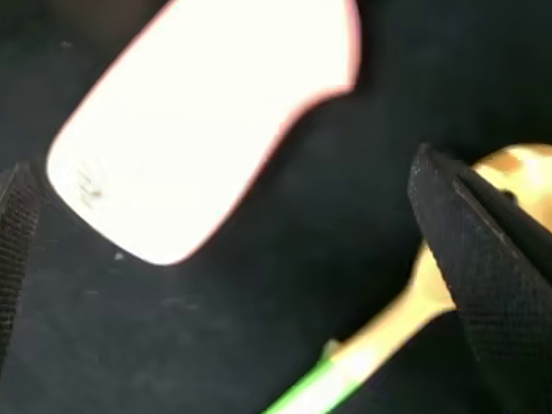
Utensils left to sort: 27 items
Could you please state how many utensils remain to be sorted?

27 items

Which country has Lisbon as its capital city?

Portugal

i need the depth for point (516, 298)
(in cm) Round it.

Around 9 centimeters.

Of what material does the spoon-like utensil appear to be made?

Apparently wood

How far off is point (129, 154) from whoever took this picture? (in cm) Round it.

Around 14 centimeters.

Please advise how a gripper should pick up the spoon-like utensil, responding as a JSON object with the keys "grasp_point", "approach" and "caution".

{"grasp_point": "the narrow handle", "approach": "from above, with the jaws closing across the handle", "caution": "grip firmly enough to prevent the utensil from rotating when lifted"}

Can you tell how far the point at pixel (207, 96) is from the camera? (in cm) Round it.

Around 13 centimeters.

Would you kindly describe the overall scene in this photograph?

Two objects rest on a dark surface: a bright white, rounded item with a pinkish edge, and a spoon-like utensil whose handle is partly green. Dark, textured gripper fingers intrude from the left and right sides, with the right one covering part of the utensil. The image is somewhat blurry and the white item appears overexposed.

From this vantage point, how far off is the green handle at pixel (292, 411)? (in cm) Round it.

Around 19 centimeters.

